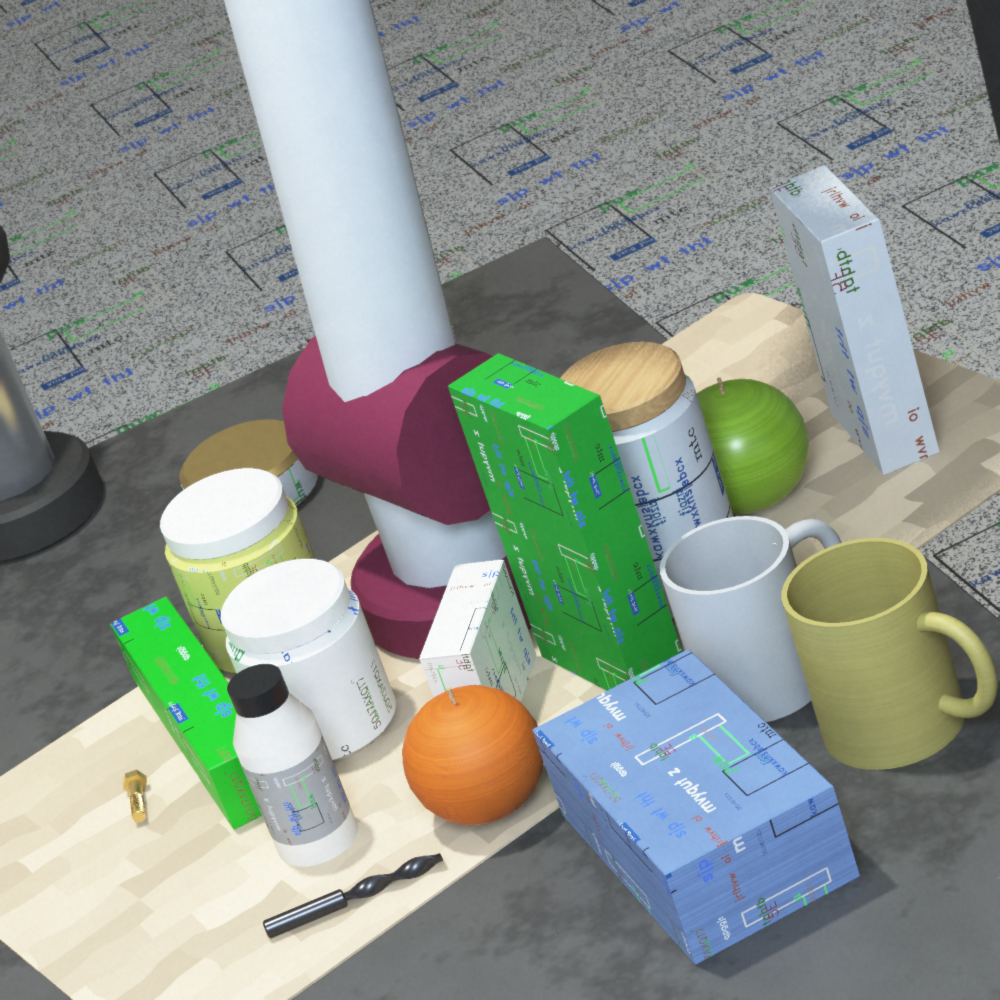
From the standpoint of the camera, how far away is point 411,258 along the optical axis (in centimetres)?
177.8

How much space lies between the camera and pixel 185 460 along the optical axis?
85.10 inches

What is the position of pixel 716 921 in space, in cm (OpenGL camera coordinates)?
(10.5, -20.5, -157.6)

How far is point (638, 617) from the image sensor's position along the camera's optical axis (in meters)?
1.75

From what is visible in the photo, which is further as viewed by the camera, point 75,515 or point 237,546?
point 75,515

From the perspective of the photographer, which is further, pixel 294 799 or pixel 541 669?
pixel 541 669

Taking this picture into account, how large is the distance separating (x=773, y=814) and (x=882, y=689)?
0.11 m

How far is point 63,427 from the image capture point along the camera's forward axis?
141.44 inches

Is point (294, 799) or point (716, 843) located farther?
point (294, 799)

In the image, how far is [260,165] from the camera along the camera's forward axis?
4031 millimetres

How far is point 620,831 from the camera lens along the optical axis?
1.60 m

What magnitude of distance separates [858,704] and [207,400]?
713 mm

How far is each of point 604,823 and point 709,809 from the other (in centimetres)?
6.6

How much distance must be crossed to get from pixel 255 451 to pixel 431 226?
1705mm

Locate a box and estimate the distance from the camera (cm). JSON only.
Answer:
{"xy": [696, 805], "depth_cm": 158.9}

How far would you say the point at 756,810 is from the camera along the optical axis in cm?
157.2

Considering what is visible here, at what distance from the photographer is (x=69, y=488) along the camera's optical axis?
83.03 inches

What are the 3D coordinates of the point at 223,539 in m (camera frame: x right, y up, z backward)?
(-0.159, -0.023, -1.858)
